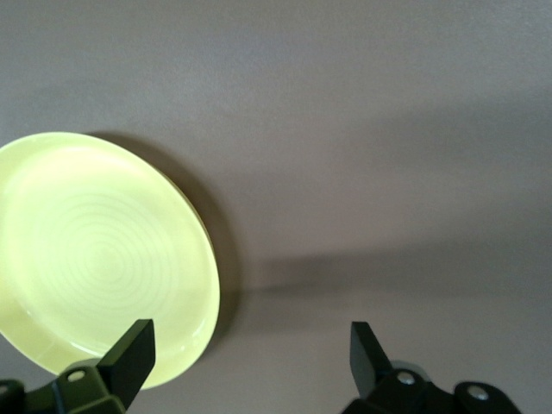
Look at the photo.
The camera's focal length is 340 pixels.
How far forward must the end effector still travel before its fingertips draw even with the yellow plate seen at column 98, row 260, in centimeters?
6.7
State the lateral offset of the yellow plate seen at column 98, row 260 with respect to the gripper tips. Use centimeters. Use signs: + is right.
-11.2
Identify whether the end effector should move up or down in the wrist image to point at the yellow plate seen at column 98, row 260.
up
